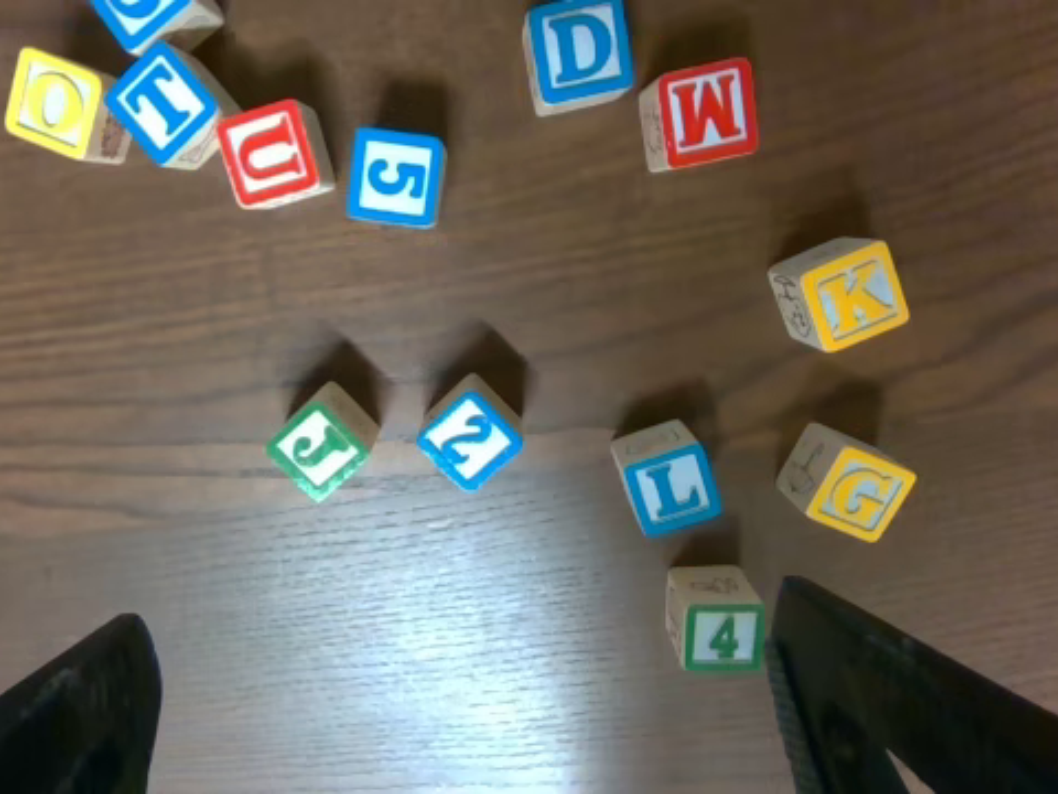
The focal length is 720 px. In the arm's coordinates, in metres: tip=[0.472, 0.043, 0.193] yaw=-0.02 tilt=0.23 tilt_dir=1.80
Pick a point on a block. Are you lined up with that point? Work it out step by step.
Block: pixel (847, 484)
Spot straight below the gripper: (471, 396)
Offset right in the picture ≈ 0.139 m
Offset up in the picture ≈ -0.031 m
Picture right, in the arm's axes = (cos(yaw), sin(yaw)) = (cos(-0.02), sin(-0.02)) = (1.000, -0.020)
Picture up, in the arm's axes = (-sin(yaw), cos(yaw)) = (0.020, 1.000)
Move = offset right × picture right + offset up × picture up = 0.139 × (1.000, -0.020) + (-0.031) × (0.020, 1.000) = (0.138, -0.034) m
Target = tip + move = (0.472, 0.043) + (0.138, -0.034) = (0.610, 0.009) m
Length of the move = √(0.138² + (-0.034)²) = 0.142 m
Lined up (within 0.02 m)? 0.142 ≥ 0.02, so no
